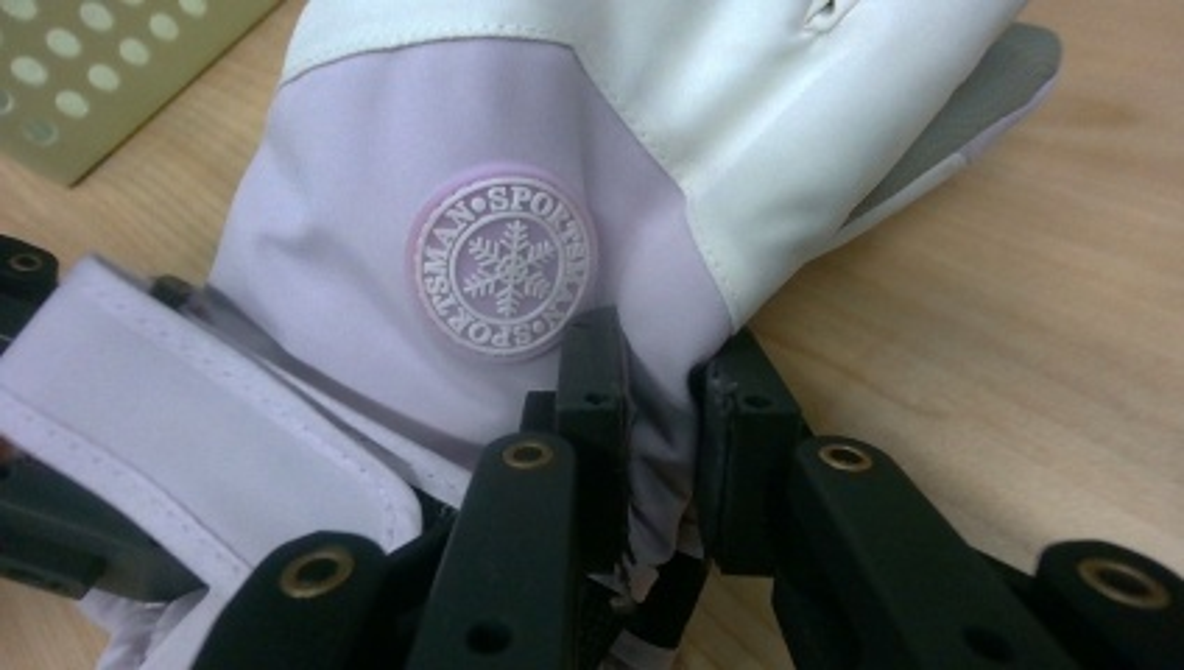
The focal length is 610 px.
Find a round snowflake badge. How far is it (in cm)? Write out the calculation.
Position in the image: (504, 258)
Opposite edges: (504, 174), (504, 355)
Size in the image = 355 - 174 = 181 px
Physical size ~ 2.8 cm
Depth = focal length * physical size / size in the image = 610 * 2.8 / 181 = 9.4 cm
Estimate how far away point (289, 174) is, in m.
0.091
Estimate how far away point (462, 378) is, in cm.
9.7
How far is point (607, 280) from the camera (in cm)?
9.8
